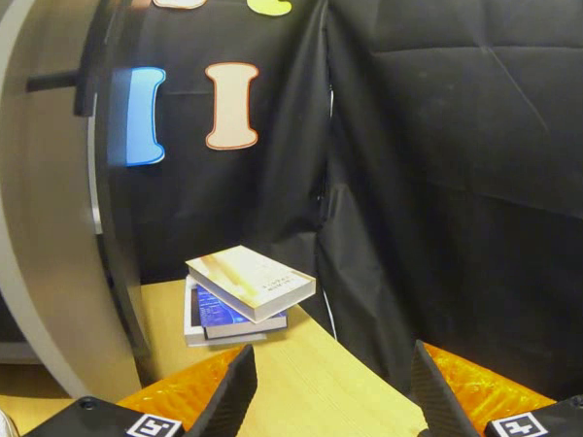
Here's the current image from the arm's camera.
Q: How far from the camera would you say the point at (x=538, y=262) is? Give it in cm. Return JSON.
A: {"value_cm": 47}
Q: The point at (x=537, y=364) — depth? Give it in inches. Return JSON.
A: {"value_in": 18}
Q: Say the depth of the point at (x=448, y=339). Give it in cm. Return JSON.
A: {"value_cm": 67}
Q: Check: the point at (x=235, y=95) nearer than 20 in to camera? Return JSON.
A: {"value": false}
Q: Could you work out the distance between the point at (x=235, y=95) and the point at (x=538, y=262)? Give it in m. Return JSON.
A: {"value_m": 0.89}
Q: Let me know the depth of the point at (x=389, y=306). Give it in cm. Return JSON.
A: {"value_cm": 82}
